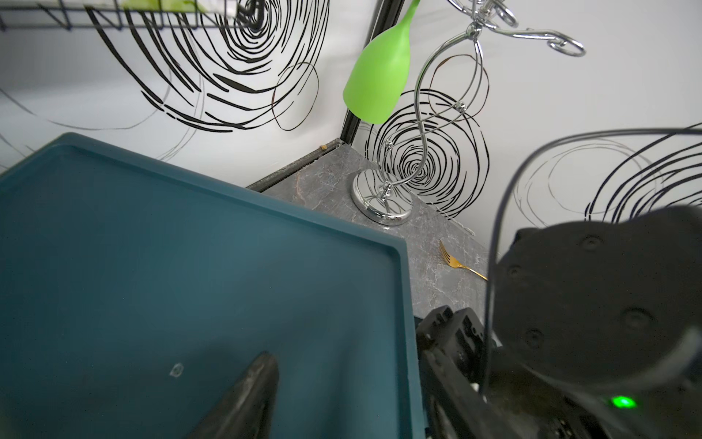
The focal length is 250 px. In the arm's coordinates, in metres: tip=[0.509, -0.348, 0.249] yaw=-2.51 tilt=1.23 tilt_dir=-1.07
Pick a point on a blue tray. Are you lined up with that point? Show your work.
Blue tray: pixel (159, 267)
Where the gripper would land, going straight down: (334, 373)
Error right in the picture ≈ -0.086 m
Error up in the picture ≈ 0.035 m
Picture right, in the arm's axes = (cos(yaw), sin(yaw)) = (cos(-2.51), sin(-2.51)) = (-0.807, -0.590)
Picture up, in the arm's axes = (-sin(yaw), cos(yaw)) = (0.590, -0.807)
Move = error right × picture right + error up × picture up = -0.086 × (-0.807, -0.590) + 0.035 × (0.590, -0.807) = (0.090, 0.022) m
Target = tip + move = (0.509, -0.348) + (0.090, 0.022) = (0.599, -0.326) m
Length of the move = √(0.090² + 0.022²) = 0.093 m
Lined up (within 0.02 m)? 0.093 ≥ 0.02, so no
